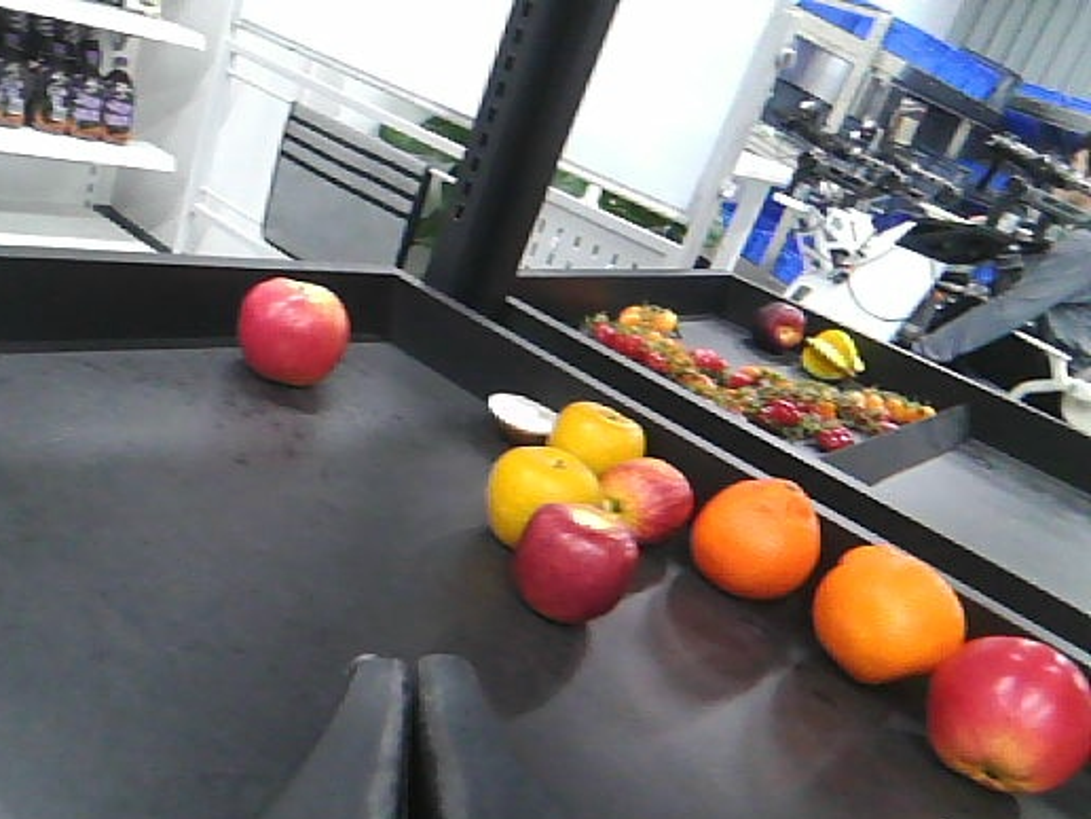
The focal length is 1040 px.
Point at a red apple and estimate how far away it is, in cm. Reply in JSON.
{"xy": [1009, 699], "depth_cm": 65.5}
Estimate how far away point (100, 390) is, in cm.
79.5
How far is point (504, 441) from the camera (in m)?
0.973
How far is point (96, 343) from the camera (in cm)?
86.5
